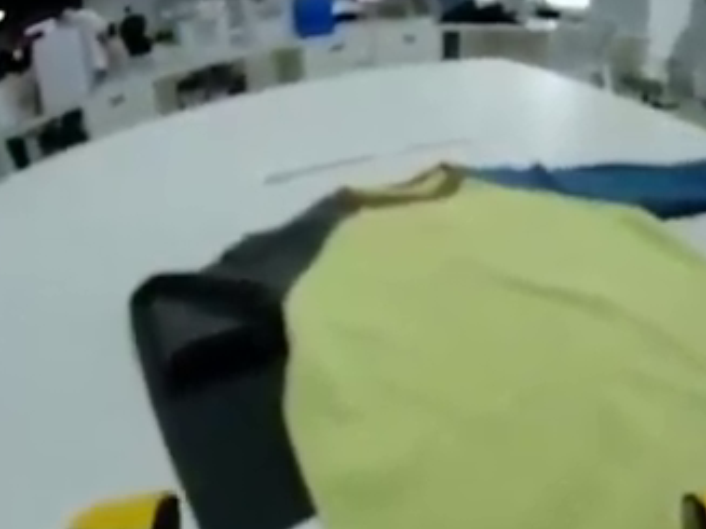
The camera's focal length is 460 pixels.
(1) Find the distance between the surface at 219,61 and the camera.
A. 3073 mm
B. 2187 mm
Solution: B.
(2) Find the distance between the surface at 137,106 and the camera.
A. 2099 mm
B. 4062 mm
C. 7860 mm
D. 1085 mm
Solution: A.
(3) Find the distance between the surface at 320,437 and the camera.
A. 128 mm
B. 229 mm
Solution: B.
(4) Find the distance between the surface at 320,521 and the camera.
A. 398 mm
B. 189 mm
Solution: B.
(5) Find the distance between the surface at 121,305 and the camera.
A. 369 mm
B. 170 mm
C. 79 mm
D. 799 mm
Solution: A.
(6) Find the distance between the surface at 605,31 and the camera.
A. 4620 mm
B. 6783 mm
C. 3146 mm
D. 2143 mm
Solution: D.
